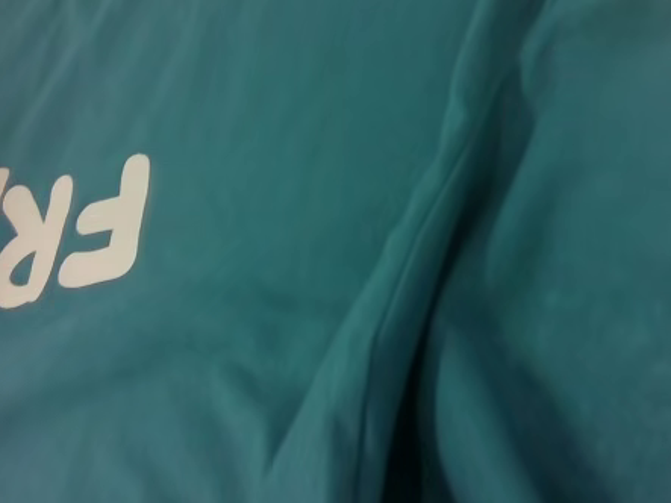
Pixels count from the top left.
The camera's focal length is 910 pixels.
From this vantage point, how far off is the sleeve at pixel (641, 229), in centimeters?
It's about 22.4 centimeters away.

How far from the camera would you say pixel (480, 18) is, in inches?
Approximately 10.4 inches.

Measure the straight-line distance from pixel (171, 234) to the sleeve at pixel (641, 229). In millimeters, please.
They're about 155 millimeters apart.

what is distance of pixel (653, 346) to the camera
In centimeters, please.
Its depth is about 21.3 centimeters.

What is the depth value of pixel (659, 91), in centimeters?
The camera is 23.5 centimeters from pixel (659, 91).

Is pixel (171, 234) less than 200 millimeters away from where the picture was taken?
no

